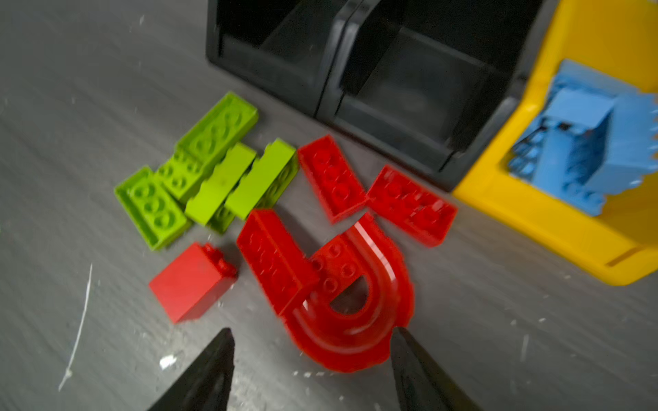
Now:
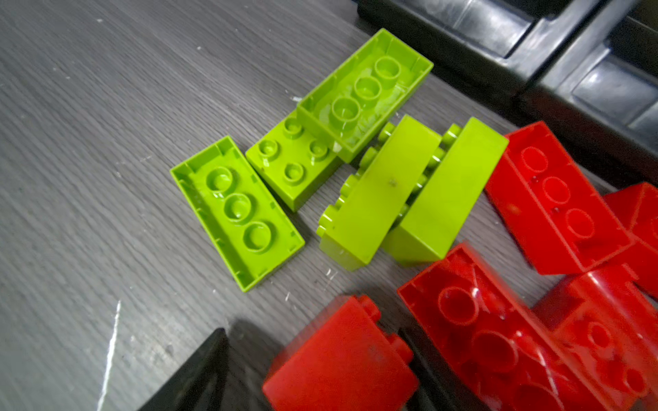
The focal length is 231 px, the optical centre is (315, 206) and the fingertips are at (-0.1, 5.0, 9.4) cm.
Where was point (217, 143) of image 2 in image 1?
[140, 170]
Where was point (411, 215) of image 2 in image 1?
[232, 197]
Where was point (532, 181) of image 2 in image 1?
[318, 170]
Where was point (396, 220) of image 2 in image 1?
[224, 200]
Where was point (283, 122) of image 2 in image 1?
[174, 154]
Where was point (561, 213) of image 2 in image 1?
[332, 187]
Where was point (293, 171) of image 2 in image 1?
[178, 181]
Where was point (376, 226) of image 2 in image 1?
[212, 205]
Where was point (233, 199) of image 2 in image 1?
[149, 201]
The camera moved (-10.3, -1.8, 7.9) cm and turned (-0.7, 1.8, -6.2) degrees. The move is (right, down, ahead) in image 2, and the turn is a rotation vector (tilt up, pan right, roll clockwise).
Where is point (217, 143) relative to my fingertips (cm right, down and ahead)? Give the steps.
In image 1: (140, 170)
Lens distortion: small
With the camera's turn undone = (140, 170) rotated by (0.7, -1.8, 6.2) degrees = (133, 147)
Parallax in x = 133 - 217 = -84 px
Pixels from centre = 133 - 315 = -182 px
Depth = (focal length * move right - pixels from centre * move ahead) / parallax = (231 * (-10.3) - (-182) * 7.9) / (-84) = (-2379.3 - (-1437.8)) / (-84) = -941.5 / (-84) = 11.2 cm
Right of the camera ≈ -4.7 cm
Down from the camera ≈ -2.9 cm
Offset = (right, down, depth) - fingertips = (-4.7, -2.9, 11.2) - (-0.1, 5.0, 9.4) = (-4.6, -7.9, 1.8) cm
Between the fingers? no
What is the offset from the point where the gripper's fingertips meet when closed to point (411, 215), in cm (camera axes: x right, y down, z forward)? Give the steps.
In image 1: (232, 197)
Lens distortion: small
With the camera's turn undone = (232, 197) rotated by (0.7, -1.8, 6.2) degrees = (225, 185)
Parallax in x = 225 - 411 = -186 px
Pixels from centre = 225 - 315 = -90 px
Depth = (focal length * move right - pixels from centre * move ahead) / parallax = (231 * (-10.3) - (-90) * 7.9) / (-186) = (-2379.3 - (-711)) / (-186) = -1668.3 / (-186) = 9.0 cm
Right of the camera = (x - centre x) * depth / focal length = (411 - 315) * 9.0 / 231 = 3.7 cm
Down from the camera = (y - centre y) * depth / focal length = (215 - 206) * 9.0 / 231 = 0.4 cm
Offset = (right, down, depth) - fingertips = (3.7, 0.4, 9.0) - (-0.1, 5.0, 9.4) = (3.8, -4.6, -0.4) cm
Between the fingers? no
